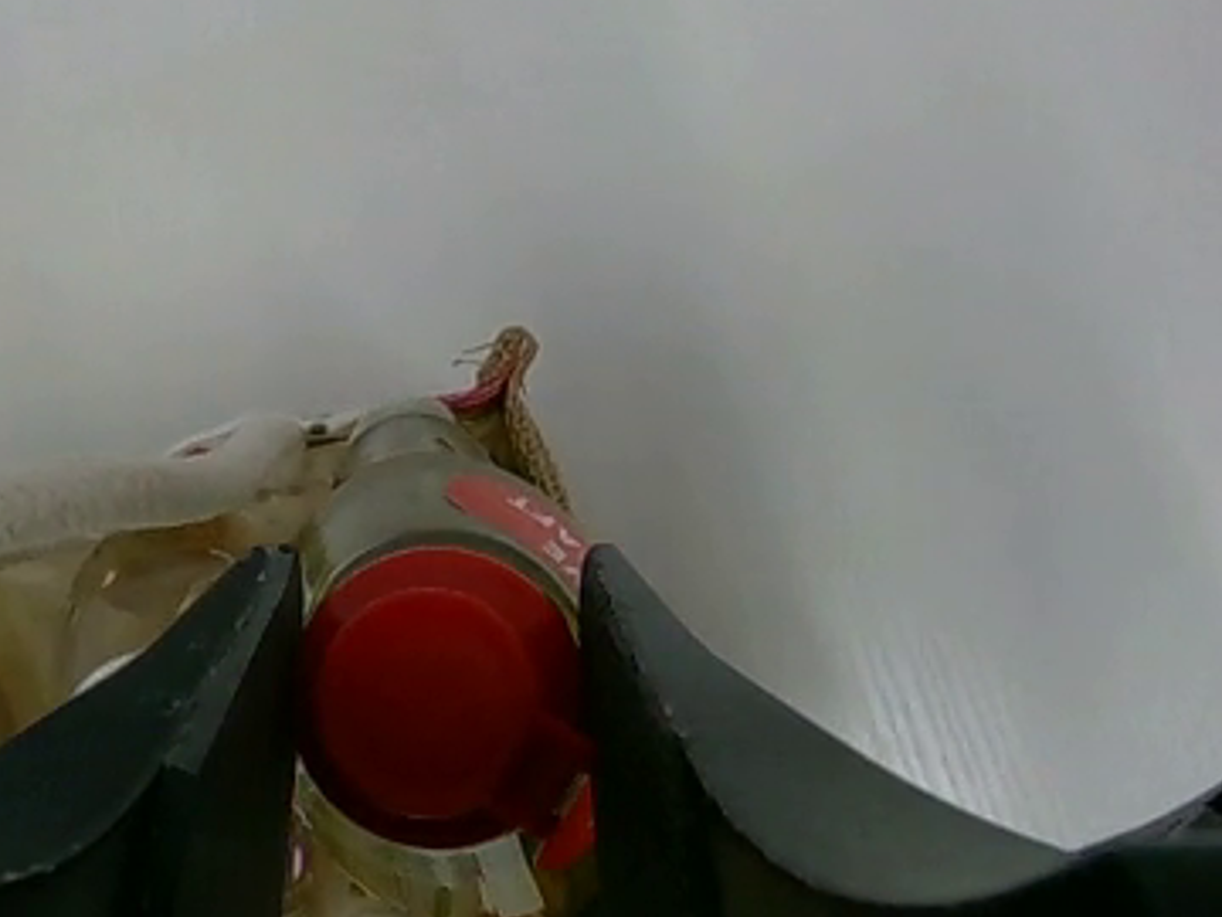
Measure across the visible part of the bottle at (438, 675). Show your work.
Physical size ≈ 2.7 cm
Edges: (303, 675), (578, 675)
Apparent size = 578 − 303 = 275 px
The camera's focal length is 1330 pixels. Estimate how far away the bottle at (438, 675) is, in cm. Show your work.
Depth = focal length × physical size / apparent size = 1330 × 2.7 / 275 = 13.1 cm
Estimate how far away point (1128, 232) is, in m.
0.405
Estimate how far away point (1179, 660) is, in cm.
37.5
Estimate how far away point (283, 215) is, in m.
0.422
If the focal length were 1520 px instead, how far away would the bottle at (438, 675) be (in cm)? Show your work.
Depth = focal length × physical size / apparent size = 1520 × 2.7 / 275 = 14.9 cm
